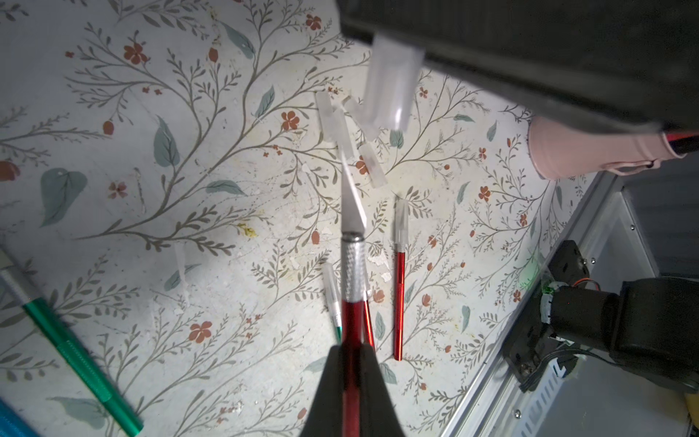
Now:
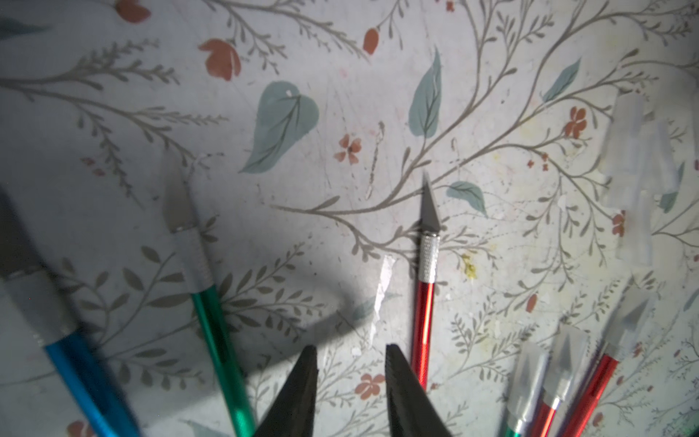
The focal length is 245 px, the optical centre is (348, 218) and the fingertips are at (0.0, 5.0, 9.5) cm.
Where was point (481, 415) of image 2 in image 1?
[312, 326]
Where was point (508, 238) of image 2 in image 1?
[272, 203]
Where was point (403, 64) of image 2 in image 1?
[138, 132]
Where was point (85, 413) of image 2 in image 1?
out of view
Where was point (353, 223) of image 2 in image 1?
[139, 231]
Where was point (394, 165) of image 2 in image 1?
[156, 188]
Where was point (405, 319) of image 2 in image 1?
[210, 278]
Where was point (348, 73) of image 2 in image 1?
[99, 149]
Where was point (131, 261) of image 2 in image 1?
out of view
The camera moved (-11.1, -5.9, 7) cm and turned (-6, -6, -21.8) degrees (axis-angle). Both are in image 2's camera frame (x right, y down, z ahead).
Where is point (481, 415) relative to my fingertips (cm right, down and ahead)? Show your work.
Match in image 1: (312, 326)
Lens distortion: small
With the camera's turn undone = (312, 326) rotated by (6, 6, 21.8) degrees = (307, 281)
Parallax in x = 307 - 481 = -174 px
Pixels from centre = 307 - 348 = -41 px
Depth = (focal length · move right - pixels from centre · move ahead) / parallax = (245 · (-11.1) - (-41) · 7) / (-174) = (-2719.5 - (-287)) / (-174) = -2432.5 / (-174) = 14.0 cm
Right of the camera ≈ 7.6 cm
Down from the camera ≈ 10.6 cm
Offset = (right, down, depth) - fingertips = (7.6, 10.6, 14.0) - (0.0, 5.0, 9.5) = (7.6, 5.6, 4.5) cm
Between the fingers? no
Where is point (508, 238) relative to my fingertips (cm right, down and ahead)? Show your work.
Match in image 1: (272, 203)
Lens distortion: small
With the camera's turn undone = (272, 203) rotated by (6, 6, 21.8) degrees = (313, 156)
Parallax in x = 313 - 508 = -195 px
Pixels from centre = 313 - 348 = -35 px
Depth = (focal length · move right - pixels from centre · move ahead) / parallax = (245 · (-11.1) - (-35) · 7) / (-195) = (-2719.5 - (-245)) / (-195) = -2474.5 / (-195) = 12.7 cm
Right of the camera = (x - centre x) · depth / focal length = (508 - 348) · 12.7 / 245 = 8.3 cm
Down from the camera = (y - centre y) · depth / focal length = (238 - 218) · 12.7 / 245 = 1.0 cm
Offset = (right, down, depth) - fingertips = (8.3, 1.0, 12.7) - (0.0, 5.0, 9.5) = (8.3, -4.0, 3.2) cm
Between the fingers? no
